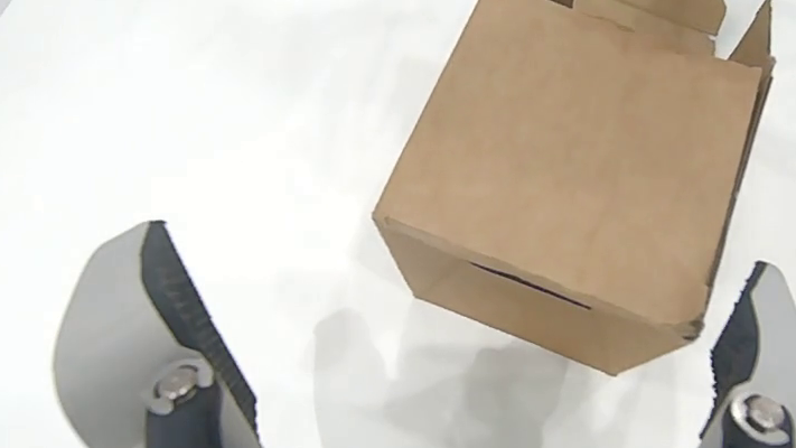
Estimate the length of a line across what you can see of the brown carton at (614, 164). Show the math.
True size ≈ 8.0 cm
Opposite edges: (425, 104), (734, 202)
Size in pixels = √((734 - 425)² + (202 - 104)²) = 324 px
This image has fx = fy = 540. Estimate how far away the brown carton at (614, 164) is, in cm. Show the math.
Depth = focal length · true size / size in pixels = 540 · 8.0 / 324 = 13.3 cm
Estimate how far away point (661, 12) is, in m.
0.242
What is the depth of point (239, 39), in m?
0.242
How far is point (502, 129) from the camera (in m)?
0.135
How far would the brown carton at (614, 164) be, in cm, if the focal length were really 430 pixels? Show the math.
Depth = focal length · true size / size in pixels = 430 · 8.0 / 324 = 10.6 cm
